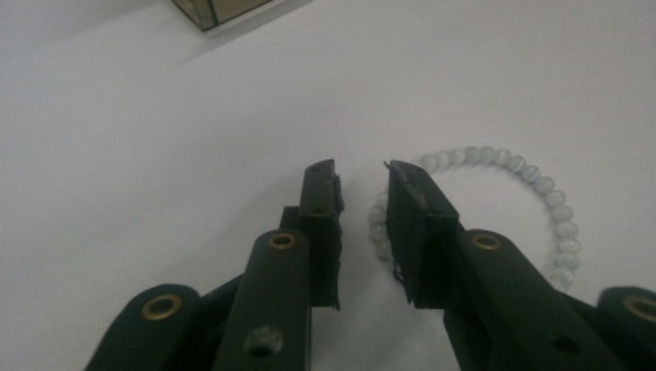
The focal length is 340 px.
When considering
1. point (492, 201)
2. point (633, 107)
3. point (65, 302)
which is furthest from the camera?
point (633, 107)

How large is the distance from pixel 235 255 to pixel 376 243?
45 mm

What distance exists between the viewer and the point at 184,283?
10.2cm

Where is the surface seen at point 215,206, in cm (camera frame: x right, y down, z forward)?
(-3.8, 0.7, 11.4)

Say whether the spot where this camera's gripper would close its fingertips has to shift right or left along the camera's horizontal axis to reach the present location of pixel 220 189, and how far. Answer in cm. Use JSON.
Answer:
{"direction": "left", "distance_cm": 4.7}

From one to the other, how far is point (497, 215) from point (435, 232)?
58mm

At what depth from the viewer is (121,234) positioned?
10.8 cm

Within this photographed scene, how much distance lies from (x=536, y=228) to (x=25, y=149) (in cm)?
18.4

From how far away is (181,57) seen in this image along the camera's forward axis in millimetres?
144

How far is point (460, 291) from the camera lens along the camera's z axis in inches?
2.77

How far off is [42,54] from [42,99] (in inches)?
1.03

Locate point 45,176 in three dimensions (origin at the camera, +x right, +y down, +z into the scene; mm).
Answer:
(-98, -3, 116)

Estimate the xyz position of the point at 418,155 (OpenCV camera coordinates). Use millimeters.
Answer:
(34, -11, 127)

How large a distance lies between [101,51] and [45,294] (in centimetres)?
10.2

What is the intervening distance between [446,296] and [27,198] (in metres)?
0.134

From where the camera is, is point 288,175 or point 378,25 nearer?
point 288,175

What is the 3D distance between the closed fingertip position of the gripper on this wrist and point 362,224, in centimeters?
1.1

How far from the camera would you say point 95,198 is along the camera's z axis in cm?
11.3

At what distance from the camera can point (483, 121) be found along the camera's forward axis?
136 millimetres

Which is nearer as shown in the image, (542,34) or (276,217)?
(276,217)

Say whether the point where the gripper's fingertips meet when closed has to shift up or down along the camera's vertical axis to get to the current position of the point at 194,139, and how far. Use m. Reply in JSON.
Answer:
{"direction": "up", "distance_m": 0.019}

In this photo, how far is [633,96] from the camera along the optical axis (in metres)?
0.147

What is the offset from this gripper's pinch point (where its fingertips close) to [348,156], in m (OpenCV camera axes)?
(-0.002, -0.013, 0.014)

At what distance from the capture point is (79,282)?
101 mm

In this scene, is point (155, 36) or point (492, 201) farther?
point (155, 36)

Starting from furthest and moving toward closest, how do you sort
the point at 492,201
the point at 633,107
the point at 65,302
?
the point at 633,107 → the point at 492,201 → the point at 65,302

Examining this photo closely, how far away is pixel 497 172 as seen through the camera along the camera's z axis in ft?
0.411
